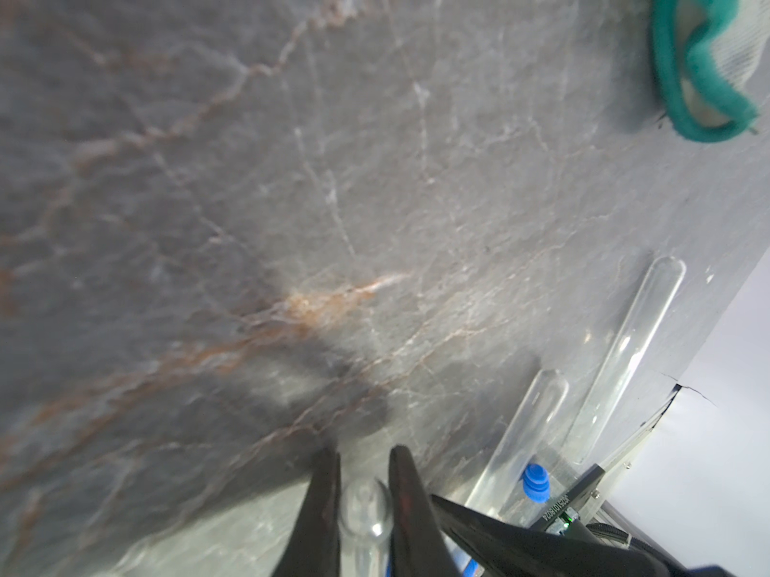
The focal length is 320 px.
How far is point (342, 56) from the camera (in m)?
0.051
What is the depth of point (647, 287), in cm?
17.5
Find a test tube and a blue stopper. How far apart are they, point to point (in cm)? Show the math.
Test tube: at (665, 275), depth ~ 16.8 cm
Blue stopper: at (536, 485), depth ~ 20.4 cm
Gap across the image ~ 13.2 cm
Depth gap = 20.4 - 16.8 = 3.6 cm
Total distance = sqrt(gap across the image**2 + depth gap**2) = sqrt(13.2**2 + 3.6**2) = 13.7 cm
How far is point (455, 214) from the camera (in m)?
0.079
